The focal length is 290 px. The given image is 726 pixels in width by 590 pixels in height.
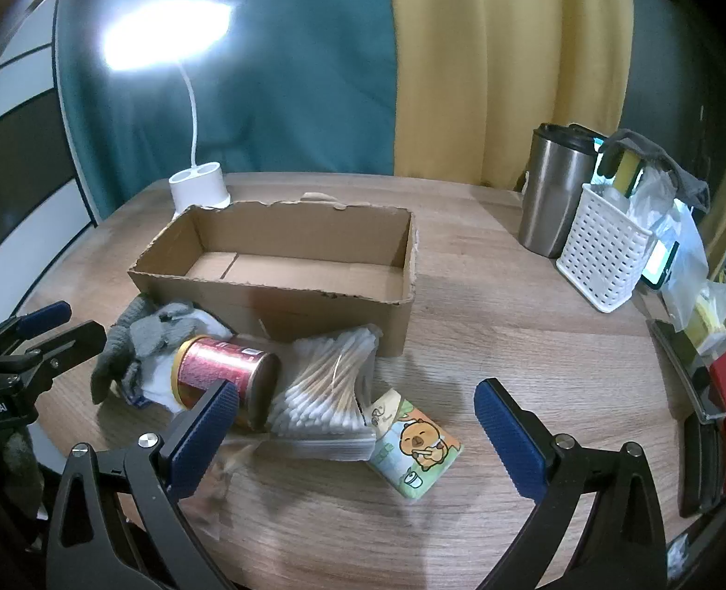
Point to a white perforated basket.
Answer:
(601, 242)

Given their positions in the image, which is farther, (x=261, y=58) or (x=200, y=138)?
(x=200, y=138)

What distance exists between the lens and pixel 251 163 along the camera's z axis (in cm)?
52.6

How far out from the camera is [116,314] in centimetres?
25.1

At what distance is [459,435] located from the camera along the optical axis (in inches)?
6.90

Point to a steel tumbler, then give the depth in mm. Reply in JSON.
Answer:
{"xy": [552, 186], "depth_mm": 263}

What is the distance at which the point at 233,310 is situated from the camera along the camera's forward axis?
0.682ft

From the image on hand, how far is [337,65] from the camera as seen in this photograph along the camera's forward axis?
0.359m

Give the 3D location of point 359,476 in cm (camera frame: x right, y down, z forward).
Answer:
(-0.2, 11.6, 15.8)

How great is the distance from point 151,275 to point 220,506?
19.1 cm

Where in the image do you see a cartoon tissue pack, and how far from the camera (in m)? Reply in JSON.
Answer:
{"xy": [416, 450], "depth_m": 0.148}

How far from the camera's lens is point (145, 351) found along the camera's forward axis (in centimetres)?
14.9

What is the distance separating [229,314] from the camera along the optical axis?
215 mm

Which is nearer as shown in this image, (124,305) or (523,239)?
(124,305)

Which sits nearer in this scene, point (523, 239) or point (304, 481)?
point (304, 481)

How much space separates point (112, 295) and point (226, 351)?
0.889ft

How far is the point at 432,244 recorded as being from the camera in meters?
0.340

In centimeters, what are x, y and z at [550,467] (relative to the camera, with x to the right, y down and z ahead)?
(5.1, 4.7, 5.5)

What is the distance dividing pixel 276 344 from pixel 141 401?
13.4cm

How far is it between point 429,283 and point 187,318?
0.226 metres
